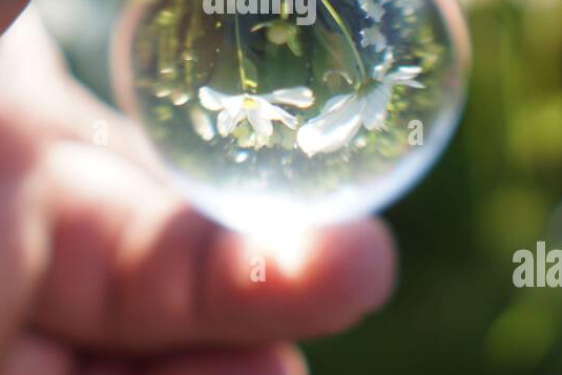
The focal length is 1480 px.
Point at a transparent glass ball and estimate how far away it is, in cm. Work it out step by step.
Position in the image: (290, 58)
Edges: (123, 14), (462, 104)
Size in the image = sqrt((462 - 123)^2 + (104 - 14)^2) = 351 px
Actual size: about 4.0 cm
Depth = focal length * actual size / size in the image = 1480 * 4.0 / 351 = 16.9 cm
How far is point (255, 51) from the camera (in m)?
0.162
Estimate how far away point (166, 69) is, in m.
0.169
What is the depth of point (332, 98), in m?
0.163
